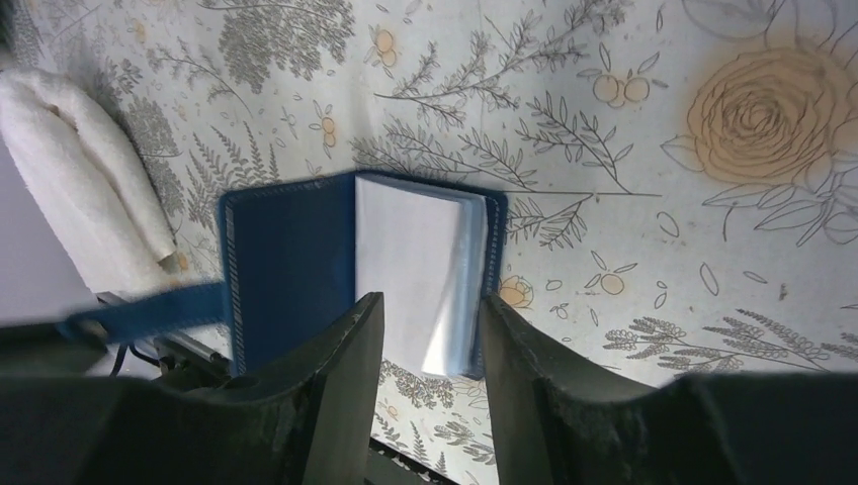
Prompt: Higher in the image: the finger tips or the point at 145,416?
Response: the finger tips

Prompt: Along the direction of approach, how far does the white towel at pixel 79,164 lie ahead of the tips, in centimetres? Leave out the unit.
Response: 21.4

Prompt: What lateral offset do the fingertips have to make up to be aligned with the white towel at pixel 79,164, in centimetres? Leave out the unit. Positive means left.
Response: 30.7

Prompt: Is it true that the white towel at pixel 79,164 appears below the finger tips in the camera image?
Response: no

